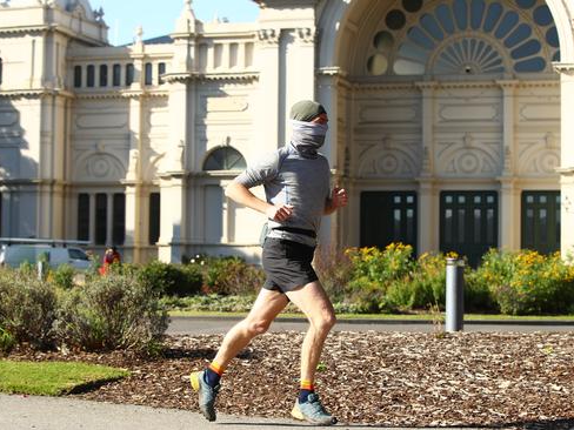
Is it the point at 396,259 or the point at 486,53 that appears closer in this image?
the point at 396,259

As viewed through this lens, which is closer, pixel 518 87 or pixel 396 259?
pixel 396 259

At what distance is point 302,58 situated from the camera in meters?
46.1

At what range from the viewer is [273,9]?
4644cm

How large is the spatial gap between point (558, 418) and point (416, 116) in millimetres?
39509

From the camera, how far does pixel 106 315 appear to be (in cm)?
1432

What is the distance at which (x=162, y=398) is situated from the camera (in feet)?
36.9

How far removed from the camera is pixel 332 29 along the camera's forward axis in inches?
1820

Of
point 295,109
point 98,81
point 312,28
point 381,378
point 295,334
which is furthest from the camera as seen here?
point 98,81

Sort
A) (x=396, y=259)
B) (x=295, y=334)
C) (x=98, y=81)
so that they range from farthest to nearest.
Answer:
1. (x=98, y=81)
2. (x=396, y=259)
3. (x=295, y=334)

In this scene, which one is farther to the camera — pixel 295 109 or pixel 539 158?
pixel 539 158

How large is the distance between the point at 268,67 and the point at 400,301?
709 inches

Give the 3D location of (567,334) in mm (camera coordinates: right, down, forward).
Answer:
(3831, 1631, 16322)

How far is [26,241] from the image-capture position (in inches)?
2002

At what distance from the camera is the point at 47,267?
37376 millimetres

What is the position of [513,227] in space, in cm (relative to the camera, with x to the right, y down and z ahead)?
(905, 49, 4774)

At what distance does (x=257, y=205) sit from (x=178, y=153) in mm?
39785

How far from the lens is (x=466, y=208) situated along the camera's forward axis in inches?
1925

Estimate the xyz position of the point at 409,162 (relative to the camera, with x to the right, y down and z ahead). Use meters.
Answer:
(5.12, -2.18, 49.65)

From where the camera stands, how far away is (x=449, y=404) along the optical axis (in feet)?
36.1

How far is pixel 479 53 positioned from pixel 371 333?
111 ft

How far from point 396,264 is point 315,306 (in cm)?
2249

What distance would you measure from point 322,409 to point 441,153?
1573 inches
